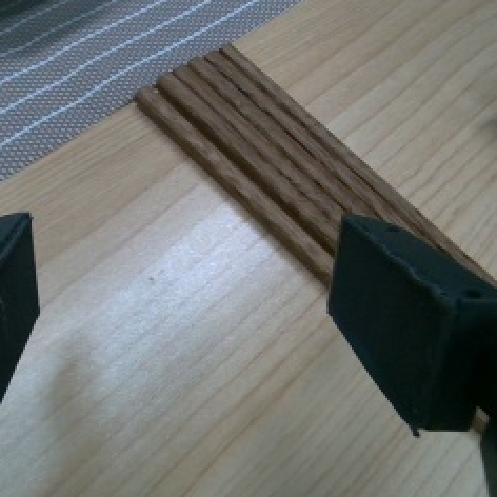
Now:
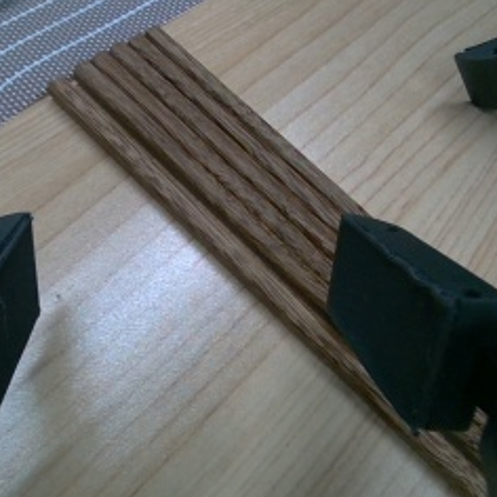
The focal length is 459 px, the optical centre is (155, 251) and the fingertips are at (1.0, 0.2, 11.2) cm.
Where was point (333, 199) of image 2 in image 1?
[393, 202]
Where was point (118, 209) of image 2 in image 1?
[200, 205]
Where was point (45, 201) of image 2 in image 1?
[134, 195]
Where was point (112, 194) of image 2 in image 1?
[194, 191]
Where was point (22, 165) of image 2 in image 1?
[112, 163]
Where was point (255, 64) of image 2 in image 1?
[317, 80]
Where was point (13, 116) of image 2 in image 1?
[102, 119]
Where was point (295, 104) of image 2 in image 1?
[354, 117]
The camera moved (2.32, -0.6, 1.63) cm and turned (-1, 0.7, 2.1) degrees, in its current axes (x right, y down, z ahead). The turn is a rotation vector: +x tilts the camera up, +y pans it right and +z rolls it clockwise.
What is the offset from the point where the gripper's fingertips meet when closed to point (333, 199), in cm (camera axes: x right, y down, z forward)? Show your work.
In image 1: (393, 202)
Lens distortion: small
Without the rotation = (393, 202) rotated by (1, -0.7, -2.1) degrees = (384, 186)
Parallax in x = 384 - 333 = 51 px
Pixels from centre = 384 - 155 = 229 px
Depth = (focal length * move right - pixels from centre * move ahead) / parallax = (459 * 2.32 - 229 * 1.63) / 51 = (1064.88 - 373.27) / 51 = 691.61 / 51 = 13.6 cm
Right of the camera = (x - centre x) * depth / focal length = (333 - 155) * 13.6 / 459 = 5.3 cm
Down from the camera = (y - centre y) * depth / focal length = (199 - 251) * 13.6 / 459 = -1.5 cm
Offset = (right, down, depth) - fingertips = (5.3, -1.5, 13.6) - (1.0, 0.2, 11.2) = (4.3, -1.7, 2.4) cm
Between the fingers? no
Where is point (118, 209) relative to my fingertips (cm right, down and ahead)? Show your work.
In image 1: (200, 205)
Lens distortion: small
Without the rotation = (200, 205) rotated by (1, -0.7, -2.1) degrees = (193, 195)
Parallax in x = 193 - 118 = 75 px
Pixels from centre = 193 - 155 = 38 px
Depth = (focal length * move right - pixels from centre * move ahead) / parallax = (459 * 2.32 - 38 * 1.63) / 75 = (1064.88 - 61.94) / 75 = 1002.94 / 75 = 13.4 cm
Right of the camera = (x - centre x) * depth / focal length = (118 - 155) * 13.4 / 459 = -1.1 cm
Down from the camera = (y - centre y) * depth / focal length = (209 - 251) * 13.4 / 459 = -1.2 cm
Offset = (right, down, depth) - fingertips = (-1.1, -1.2, 13.4) - (1.0, 0.2, 11.2) = (-2.1, -1.4, 2.2) cm
Between the fingers? no
